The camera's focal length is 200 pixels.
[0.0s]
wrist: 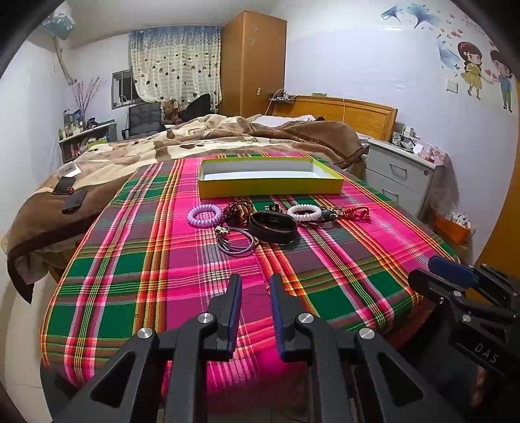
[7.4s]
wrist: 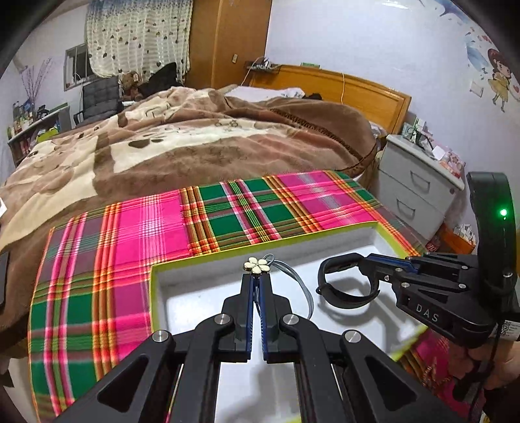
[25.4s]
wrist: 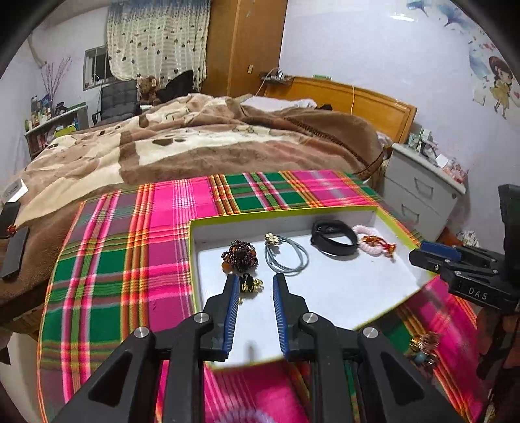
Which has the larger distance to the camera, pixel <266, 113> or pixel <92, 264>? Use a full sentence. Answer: Of pixel <266, 113> and pixel <92, 264>, the more distant from the viewpoint is pixel <266, 113>.
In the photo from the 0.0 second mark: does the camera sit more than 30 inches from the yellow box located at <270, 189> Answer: no
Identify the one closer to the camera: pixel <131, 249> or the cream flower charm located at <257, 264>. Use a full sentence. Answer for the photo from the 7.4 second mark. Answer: From the camera's viewpoint, the closer of pixel <131, 249> and the cream flower charm located at <257, 264> is the cream flower charm located at <257, 264>.
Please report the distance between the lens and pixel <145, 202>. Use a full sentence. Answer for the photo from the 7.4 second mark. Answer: The picture puts pixel <145, 202> at a depth of 10.4 inches.
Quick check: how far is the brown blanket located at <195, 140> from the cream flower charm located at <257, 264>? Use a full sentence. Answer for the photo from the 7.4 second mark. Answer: Going straight from the brown blanket located at <195, 140> to the cream flower charm located at <257, 264> covers 23.3 inches.
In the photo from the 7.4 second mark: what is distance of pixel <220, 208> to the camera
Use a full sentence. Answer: The camera is separated from pixel <220, 208> by 10.8 inches.
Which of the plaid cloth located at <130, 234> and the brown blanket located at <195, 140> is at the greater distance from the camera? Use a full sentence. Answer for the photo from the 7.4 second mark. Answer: Looking at the plaid cloth located at <130, 234> and the brown blanket located at <195, 140>, the one further back is the brown blanket.
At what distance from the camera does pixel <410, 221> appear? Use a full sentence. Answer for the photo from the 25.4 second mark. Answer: The camera is separated from pixel <410, 221> by 28.8 inches.
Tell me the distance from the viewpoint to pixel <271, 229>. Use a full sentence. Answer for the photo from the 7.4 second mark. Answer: Measured from the camera, pixel <271, 229> is 10.1 inches away.
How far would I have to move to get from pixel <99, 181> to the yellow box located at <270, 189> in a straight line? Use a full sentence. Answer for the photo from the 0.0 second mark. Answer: The Euclidean distance from pixel <99, 181> to the yellow box located at <270, 189> measures 26.7 inches.
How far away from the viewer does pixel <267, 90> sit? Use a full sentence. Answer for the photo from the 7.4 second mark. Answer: The camera is separated from pixel <267, 90> by 50.3 inches.
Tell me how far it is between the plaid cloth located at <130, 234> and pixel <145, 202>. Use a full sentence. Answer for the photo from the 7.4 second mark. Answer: The distance of the plaid cloth located at <130, 234> from pixel <145, 202> is about 2.6 inches.
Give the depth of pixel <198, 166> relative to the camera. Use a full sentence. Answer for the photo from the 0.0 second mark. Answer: The camera sees pixel <198, 166> at a depth of 19.6 inches.
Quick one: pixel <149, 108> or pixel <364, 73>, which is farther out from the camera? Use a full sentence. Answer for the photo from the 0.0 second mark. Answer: Between pixel <364, 73> and pixel <149, 108>, the greater distance from the camera belongs to pixel <149, 108>.
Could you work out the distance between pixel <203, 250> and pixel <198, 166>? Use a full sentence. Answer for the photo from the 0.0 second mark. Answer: The Euclidean distance from pixel <203, 250> to pixel <198, 166> measures 13.5 inches.
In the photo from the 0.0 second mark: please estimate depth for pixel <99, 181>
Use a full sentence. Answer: From where the picture was taken, pixel <99, 181> is about 22.7 inches away.
